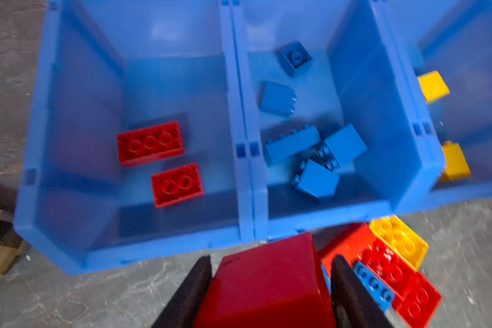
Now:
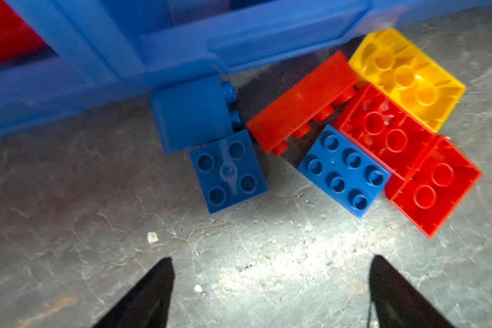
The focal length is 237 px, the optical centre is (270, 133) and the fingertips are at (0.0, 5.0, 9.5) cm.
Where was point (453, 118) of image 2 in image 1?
[424, 258]
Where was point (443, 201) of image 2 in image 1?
[424, 314]
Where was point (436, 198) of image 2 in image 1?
[420, 311]
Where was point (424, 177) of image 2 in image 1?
[412, 297]
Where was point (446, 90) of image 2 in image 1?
[419, 245]
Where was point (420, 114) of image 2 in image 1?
[406, 258]
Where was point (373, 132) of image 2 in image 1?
[383, 267]
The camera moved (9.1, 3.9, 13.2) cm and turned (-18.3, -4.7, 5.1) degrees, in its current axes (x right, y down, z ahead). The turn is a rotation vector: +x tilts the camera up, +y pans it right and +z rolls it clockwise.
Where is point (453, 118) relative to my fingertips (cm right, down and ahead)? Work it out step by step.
Match in image 1: (424, 258)
Lens distortion: small, but non-square pixels can throw off triangulation
Depth ~ 16.2 cm
Right of the camera = (x - centre x) * depth / focal length = (453 - 270) * 16.2 / 237 = 12.5 cm
Down from the camera = (y - centre y) * depth / focal length = (118 - 133) * 16.2 / 237 = -1.0 cm
From the fingertips = (right, down, depth) - fingertips = (12.5, -1.0, 16.2) - (0.0, 5.0, 9.5) = (12.5, -6.0, 6.7) cm
Is that point where the fingertips would close? no
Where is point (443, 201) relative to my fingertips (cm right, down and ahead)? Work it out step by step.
Match in image 1: (424, 314)
Lens distortion: small
With the camera's turn undone = (424, 314) rotated by (18.3, 4.7, -5.1) degrees = (437, 208)
Shift in y = 208 - 201 = 7 px, too small to triangulate
Depth ~ 14.0 cm
Right of the camera ~ 10.3 cm
Down from the camera ~ 3.8 cm
From the fingertips = (right, down, depth) - fingertips = (10.3, 3.8, 14.0) - (0.0, 5.0, 9.5) = (10.3, -1.2, 4.5) cm
Is that point where the fingertips would close? no
